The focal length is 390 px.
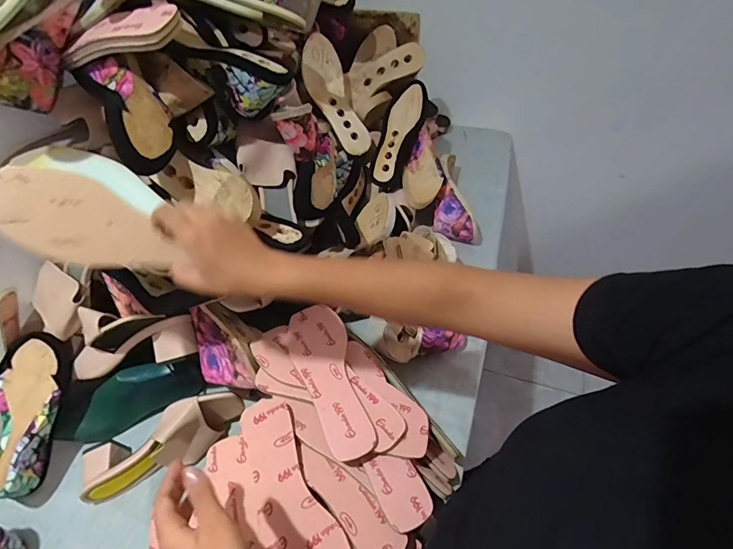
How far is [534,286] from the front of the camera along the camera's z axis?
338 mm

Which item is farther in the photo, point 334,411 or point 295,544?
point 334,411

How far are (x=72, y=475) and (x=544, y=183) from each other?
1.319m

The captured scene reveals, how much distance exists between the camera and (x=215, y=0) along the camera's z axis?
1.921 feet

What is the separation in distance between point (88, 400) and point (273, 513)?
1.220ft

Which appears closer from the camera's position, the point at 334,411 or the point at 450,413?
the point at 334,411

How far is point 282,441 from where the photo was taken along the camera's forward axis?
18.72 inches

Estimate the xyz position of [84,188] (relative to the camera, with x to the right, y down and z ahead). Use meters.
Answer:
(-0.277, -0.084, 0.385)

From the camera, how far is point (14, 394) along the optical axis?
1.742 ft

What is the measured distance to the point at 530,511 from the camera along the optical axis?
16.67 inches

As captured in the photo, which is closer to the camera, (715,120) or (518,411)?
(715,120)

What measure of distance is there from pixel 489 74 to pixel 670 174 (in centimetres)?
62.2

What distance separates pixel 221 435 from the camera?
59.7 cm

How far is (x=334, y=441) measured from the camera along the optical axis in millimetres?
463

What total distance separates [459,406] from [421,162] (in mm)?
465

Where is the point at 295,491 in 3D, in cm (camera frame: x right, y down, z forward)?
(-8.2, 24.8, 44.8)

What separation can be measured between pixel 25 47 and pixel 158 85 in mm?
149

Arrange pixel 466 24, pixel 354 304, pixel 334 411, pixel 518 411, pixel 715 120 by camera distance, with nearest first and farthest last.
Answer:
pixel 354 304 < pixel 334 411 < pixel 466 24 < pixel 715 120 < pixel 518 411

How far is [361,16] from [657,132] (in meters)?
0.750

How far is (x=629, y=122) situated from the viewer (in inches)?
35.30

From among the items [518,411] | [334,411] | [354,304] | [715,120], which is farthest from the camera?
[518,411]

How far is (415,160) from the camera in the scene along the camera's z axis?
0.777m

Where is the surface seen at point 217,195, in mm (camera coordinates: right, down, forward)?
(-205, -109, 540)
